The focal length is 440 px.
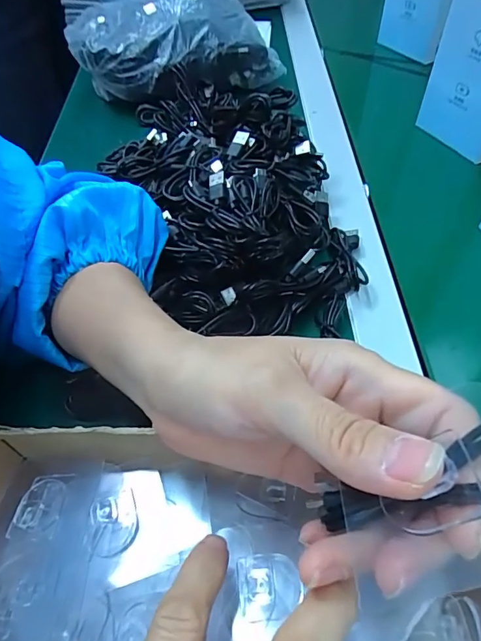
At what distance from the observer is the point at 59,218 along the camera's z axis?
0.842 ft

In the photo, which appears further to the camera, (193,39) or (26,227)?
(193,39)

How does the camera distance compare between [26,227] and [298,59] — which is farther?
[298,59]

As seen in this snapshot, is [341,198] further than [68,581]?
Yes

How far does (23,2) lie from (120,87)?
1.216 ft

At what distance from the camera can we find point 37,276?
0.813ft

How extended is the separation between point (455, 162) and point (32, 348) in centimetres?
46.2

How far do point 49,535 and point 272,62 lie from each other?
0.555 m

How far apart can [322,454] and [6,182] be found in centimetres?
22.9

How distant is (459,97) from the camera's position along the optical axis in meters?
0.464

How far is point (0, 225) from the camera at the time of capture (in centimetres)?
23.9

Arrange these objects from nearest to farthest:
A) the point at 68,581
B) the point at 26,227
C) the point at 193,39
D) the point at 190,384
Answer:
1. the point at 190,384
2. the point at 68,581
3. the point at 26,227
4. the point at 193,39

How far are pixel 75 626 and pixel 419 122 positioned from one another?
56.1 centimetres

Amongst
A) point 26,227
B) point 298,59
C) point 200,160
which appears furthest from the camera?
point 298,59

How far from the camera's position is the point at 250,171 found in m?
0.357

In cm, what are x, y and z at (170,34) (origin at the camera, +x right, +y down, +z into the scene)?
(-8.1, -31.7, 51.2)

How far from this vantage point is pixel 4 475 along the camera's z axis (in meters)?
0.224

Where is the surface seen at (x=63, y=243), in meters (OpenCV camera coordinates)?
(-0.105, -0.044, 0.260)

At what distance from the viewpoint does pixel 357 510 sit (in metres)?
0.142

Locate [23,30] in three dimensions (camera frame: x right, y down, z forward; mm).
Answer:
(-363, -476, 751)

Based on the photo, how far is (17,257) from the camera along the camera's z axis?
250mm

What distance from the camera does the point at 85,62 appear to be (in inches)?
20.70

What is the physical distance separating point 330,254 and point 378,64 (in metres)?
0.450
